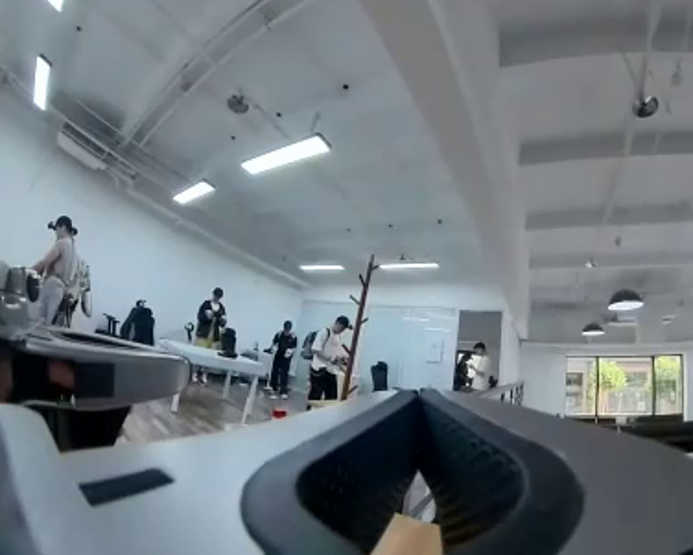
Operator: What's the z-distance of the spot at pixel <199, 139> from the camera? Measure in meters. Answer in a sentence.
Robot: The camera is separated from the spot at pixel <199, 139> by 4.15 meters.
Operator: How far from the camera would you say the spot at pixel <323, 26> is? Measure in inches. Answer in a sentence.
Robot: The range from the camera to the spot at pixel <323, 26> is 82 inches.
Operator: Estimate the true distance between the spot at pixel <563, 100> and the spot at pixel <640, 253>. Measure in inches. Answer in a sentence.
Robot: The distance of the spot at pixel <563, 100> from the spot at pixel <640, 253> is about 157 inches.
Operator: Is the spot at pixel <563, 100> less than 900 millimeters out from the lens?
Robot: no
